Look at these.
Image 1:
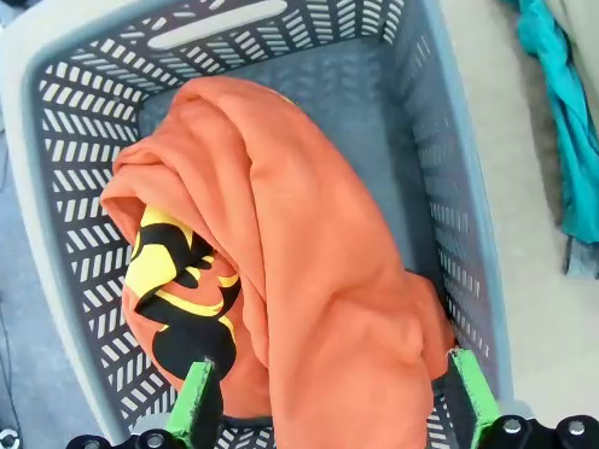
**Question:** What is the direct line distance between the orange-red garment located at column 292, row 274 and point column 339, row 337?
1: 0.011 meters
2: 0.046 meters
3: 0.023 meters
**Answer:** 2

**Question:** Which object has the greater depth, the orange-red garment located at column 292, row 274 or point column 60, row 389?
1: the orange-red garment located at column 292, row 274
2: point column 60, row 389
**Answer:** 2

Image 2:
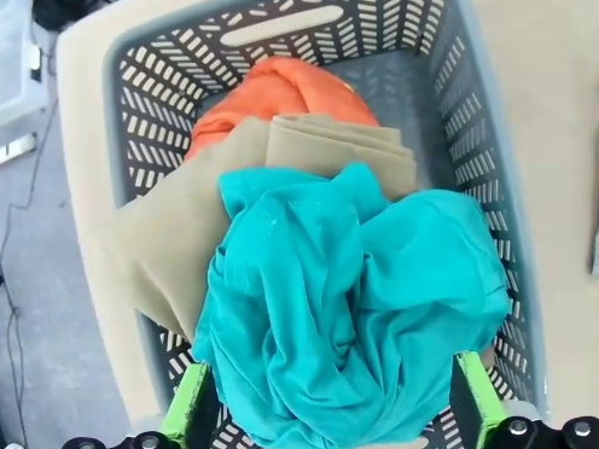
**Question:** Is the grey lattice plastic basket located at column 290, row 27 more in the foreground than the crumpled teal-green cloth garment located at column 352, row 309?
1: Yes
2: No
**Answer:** 2

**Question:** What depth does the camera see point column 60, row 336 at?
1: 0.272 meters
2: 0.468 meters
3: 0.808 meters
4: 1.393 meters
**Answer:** 4

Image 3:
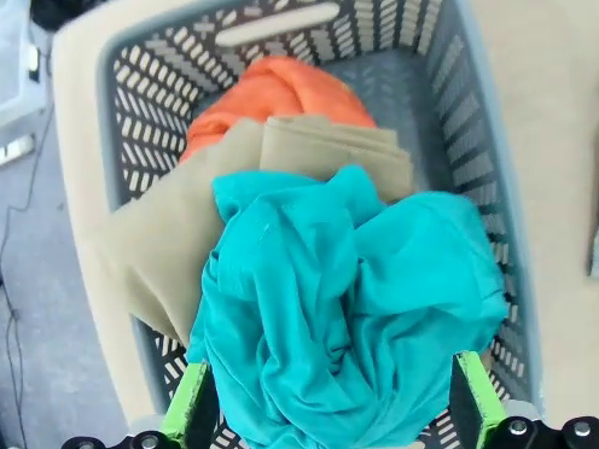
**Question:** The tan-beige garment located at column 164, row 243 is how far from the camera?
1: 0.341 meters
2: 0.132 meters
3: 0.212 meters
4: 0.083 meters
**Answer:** 3

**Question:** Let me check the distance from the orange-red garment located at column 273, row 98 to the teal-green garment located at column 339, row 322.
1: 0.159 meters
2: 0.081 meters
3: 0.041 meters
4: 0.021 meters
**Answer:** 1

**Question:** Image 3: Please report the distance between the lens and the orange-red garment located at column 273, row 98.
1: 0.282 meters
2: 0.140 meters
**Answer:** 1

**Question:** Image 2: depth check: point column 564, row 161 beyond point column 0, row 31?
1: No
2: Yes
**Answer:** 1

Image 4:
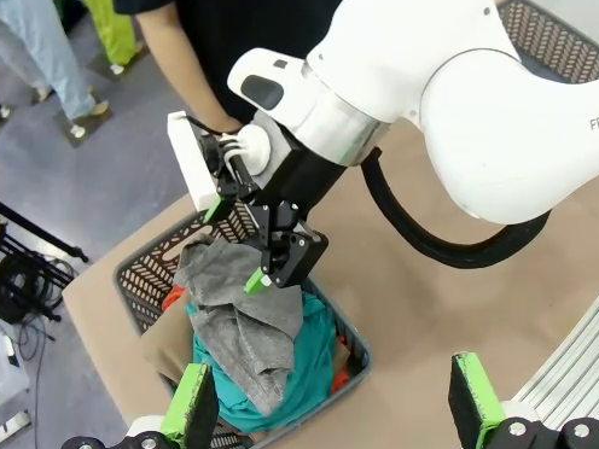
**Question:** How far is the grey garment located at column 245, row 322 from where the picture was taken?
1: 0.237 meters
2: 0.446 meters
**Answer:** 2

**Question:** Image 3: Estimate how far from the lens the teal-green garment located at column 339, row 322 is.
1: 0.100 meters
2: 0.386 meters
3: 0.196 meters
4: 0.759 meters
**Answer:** 3

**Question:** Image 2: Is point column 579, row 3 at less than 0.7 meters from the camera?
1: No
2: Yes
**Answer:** 2

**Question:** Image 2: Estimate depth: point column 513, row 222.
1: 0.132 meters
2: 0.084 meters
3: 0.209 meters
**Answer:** 3

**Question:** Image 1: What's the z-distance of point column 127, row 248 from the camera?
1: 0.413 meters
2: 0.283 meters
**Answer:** 2

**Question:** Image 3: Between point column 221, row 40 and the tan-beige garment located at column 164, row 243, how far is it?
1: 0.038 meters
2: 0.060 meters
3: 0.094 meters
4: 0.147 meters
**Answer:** 4

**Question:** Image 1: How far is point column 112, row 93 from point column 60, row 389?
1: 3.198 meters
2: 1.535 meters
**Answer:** 2

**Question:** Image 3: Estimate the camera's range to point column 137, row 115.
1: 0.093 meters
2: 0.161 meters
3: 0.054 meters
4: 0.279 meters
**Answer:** 4

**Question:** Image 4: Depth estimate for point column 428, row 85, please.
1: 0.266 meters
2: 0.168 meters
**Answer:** 1

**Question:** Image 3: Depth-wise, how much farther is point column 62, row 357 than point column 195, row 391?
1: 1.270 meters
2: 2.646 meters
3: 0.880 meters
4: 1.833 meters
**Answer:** 1

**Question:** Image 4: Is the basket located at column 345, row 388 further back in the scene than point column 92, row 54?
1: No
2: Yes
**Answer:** 1

